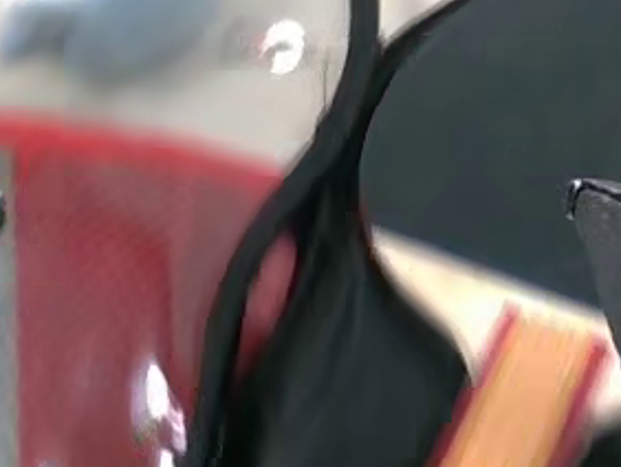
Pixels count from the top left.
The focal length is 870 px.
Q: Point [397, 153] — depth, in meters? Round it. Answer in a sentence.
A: It's about 0.27 m away.
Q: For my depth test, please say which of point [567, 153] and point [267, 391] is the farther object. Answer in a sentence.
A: Point [567, 153] is further away.
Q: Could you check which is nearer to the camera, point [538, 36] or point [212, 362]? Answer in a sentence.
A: I'd say point [212, 362].
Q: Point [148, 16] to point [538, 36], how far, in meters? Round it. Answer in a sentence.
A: That's roughly 0.13 m.
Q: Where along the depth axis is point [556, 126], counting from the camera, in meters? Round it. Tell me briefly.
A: Somewhere near 0.27 m.
